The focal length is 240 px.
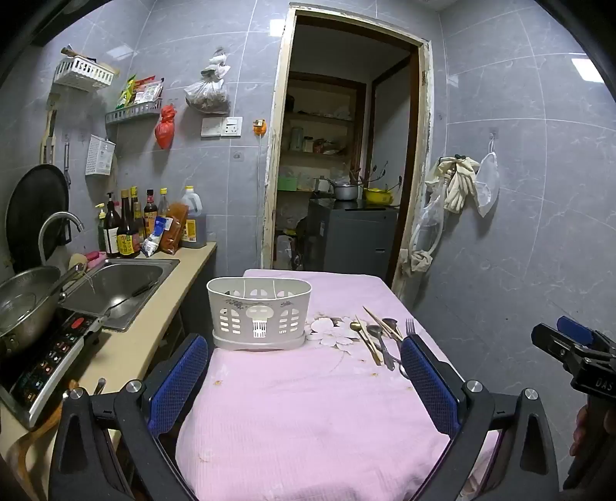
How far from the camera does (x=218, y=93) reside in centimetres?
68.0

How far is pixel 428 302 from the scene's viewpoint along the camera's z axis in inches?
44.51

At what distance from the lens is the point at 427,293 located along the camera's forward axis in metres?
1.152

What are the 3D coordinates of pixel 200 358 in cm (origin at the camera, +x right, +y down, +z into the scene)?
(-4.8, 4.2, 9.6)

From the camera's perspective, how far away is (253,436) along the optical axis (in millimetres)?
262

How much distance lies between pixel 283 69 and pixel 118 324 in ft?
3.557

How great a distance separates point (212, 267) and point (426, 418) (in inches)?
39.66

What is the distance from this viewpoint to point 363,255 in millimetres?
1549

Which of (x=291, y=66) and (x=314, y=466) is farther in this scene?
(x=291, y=66)

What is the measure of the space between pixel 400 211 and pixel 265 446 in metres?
1.229

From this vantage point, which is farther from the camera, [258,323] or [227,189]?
[227,189]

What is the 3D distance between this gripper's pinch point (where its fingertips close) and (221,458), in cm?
25.3

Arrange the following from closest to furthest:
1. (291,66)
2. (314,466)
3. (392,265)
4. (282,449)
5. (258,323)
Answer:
(314,466)
(282,449)
(258,323)
(392,265)
(291,66)

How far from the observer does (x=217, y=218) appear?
0.963m

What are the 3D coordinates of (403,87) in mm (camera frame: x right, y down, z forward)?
(721, -1312, 1237)

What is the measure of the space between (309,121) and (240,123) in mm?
1498

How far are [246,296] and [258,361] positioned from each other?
0.130m

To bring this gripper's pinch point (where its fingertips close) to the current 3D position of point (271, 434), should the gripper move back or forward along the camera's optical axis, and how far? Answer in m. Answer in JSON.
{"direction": "forward", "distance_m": 0.139}

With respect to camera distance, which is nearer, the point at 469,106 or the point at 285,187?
the point at 469,106

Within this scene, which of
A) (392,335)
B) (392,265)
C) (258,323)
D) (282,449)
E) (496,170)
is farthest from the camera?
(392,265)

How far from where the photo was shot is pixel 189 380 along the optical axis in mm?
84

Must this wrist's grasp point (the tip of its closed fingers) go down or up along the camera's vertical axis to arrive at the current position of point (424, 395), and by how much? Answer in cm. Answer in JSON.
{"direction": "down", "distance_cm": 1.7}

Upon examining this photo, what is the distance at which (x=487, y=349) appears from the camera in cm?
69.7

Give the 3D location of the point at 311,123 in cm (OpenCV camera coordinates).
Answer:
(6.8, -142.2, 202.0)

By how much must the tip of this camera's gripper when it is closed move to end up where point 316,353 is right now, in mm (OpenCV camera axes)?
(24, 132, 313)

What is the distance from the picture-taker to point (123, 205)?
680mm

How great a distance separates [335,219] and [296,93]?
1513 millimetres
